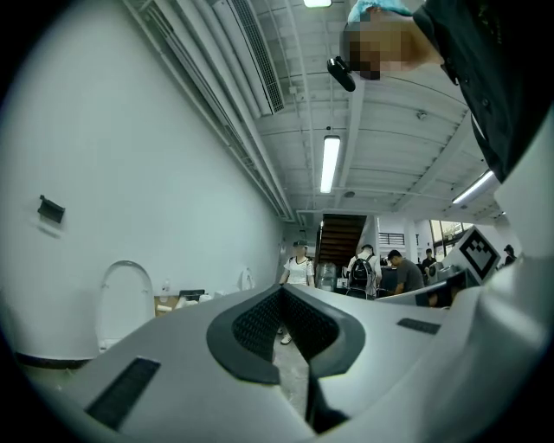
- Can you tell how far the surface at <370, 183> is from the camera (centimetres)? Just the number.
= 228.7
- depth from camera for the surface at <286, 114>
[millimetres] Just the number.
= 1382
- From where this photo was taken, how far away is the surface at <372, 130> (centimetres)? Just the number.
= 129.4
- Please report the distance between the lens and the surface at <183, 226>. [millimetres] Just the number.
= 1093
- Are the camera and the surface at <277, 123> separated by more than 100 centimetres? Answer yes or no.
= yes
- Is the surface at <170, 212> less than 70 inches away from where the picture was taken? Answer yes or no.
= yes
